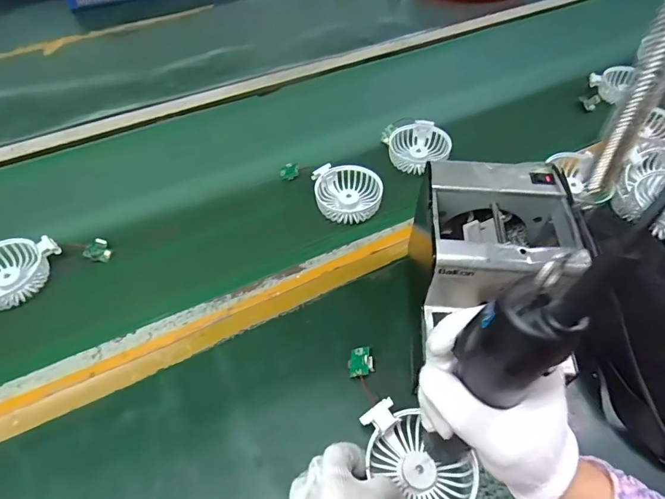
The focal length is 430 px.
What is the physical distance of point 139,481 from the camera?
0.384m

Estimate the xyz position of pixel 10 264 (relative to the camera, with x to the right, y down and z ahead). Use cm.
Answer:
(-38.8, 1.8, 52.3)

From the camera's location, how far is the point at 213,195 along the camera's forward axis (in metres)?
0.607

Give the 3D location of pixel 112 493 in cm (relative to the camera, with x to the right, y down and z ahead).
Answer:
(-19.2, 21.3, 37.9)

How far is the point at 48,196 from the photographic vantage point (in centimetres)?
69.2

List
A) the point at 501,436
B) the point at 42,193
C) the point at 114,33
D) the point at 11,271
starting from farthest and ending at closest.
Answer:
the point at 114,33 > the point at 42,193 > the point at 11,271 > the point at 501,436

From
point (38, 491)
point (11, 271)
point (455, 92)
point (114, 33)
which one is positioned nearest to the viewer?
point (38, 491)

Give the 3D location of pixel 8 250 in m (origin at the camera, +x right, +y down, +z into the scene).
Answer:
(-0.389, 0.002, 0.521)

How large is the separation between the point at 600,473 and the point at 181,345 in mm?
384

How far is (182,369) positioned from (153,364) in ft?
0.104

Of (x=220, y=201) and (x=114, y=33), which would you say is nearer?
(x=220, y=201)

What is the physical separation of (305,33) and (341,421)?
31.34 inches

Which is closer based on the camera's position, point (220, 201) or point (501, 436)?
point (501, 436)

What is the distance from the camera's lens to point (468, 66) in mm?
806

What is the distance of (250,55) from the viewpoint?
851 millimetres

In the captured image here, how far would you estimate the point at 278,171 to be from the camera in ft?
2.075

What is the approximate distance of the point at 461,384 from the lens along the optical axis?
235 mm

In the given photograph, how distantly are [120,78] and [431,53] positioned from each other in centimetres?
57.5

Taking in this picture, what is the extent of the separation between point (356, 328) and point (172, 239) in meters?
0.290

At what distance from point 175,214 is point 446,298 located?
1.262 ft

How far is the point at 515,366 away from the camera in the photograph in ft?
0.716

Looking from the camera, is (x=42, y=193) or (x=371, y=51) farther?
(x=371, y=51)

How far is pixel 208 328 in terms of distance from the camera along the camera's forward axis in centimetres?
47.6
